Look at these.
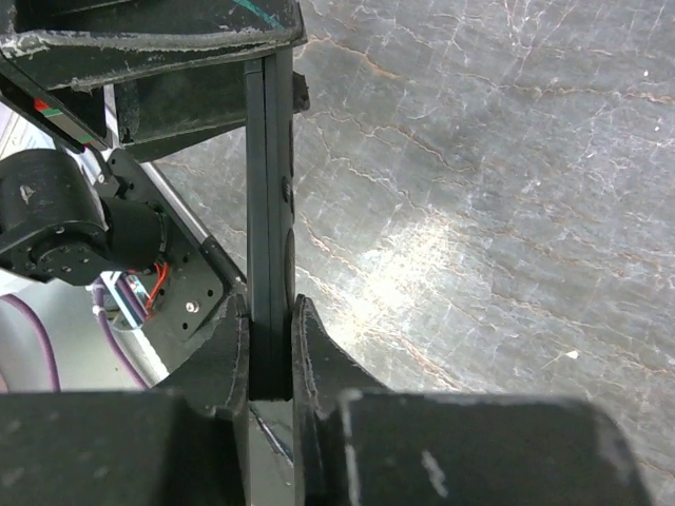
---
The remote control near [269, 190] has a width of 1.2 cm.
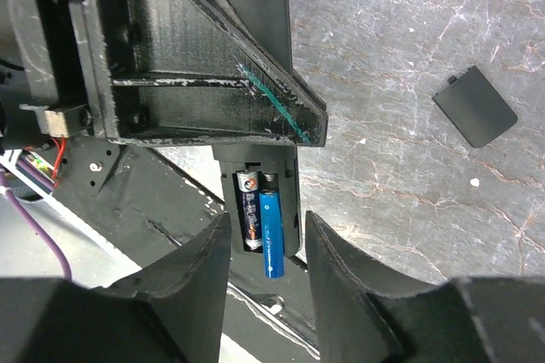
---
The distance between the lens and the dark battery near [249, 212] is 15.9 cm.
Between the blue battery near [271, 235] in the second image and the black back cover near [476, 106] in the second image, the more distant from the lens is the black back cover.
